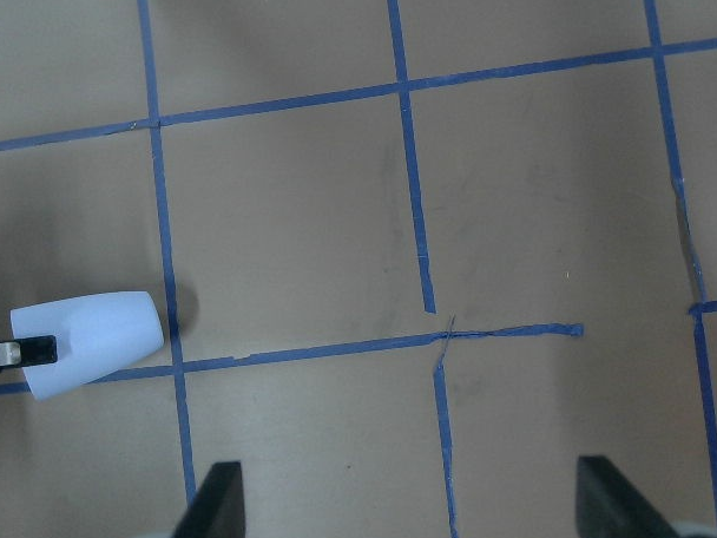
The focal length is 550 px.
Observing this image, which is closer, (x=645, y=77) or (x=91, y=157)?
(x=645, y=77)

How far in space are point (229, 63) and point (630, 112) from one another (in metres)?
0.38

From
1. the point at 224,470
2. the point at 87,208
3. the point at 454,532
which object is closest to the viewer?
the point at 224,470

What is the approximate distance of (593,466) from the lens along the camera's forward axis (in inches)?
5.35

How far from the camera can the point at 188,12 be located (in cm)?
53.8

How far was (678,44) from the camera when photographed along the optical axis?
0.50 m

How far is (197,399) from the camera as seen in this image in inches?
20.29

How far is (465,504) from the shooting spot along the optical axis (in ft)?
1.61

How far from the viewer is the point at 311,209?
518 mm

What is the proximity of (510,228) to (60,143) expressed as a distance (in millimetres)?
441

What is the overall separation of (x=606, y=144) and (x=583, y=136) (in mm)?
23

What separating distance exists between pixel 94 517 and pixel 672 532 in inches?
21.37

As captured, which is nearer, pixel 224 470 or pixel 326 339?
pixel 224 470

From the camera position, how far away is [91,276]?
0.53 meters

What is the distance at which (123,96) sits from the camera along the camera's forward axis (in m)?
0.54

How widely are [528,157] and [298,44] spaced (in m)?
0.24

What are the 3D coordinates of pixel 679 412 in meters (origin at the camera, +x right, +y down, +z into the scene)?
(0.286, 0.128, 0.483)

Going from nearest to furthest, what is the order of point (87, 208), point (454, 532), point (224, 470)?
point (224, 470), point (454, 532), point (87, 208)

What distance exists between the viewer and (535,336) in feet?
1.63

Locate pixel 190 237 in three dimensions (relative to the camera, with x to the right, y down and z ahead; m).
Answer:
(-0.160, -0.030, 0.525)

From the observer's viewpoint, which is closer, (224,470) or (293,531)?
(224,470)

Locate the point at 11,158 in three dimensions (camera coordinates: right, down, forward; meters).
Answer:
(-0.342, -0.109, 0.543)

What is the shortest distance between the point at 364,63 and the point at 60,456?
0.47 meters
